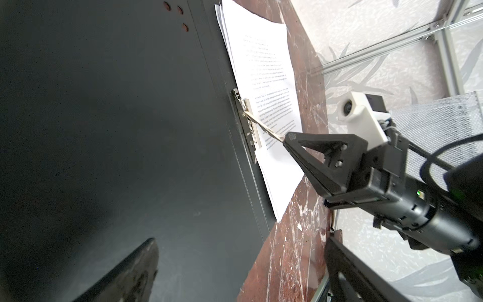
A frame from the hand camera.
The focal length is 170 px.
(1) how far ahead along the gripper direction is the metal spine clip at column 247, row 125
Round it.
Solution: ~17 cm.
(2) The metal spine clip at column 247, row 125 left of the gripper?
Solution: No.
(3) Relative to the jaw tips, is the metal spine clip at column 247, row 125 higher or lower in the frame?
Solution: Higher.
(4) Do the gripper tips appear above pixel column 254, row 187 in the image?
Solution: No.
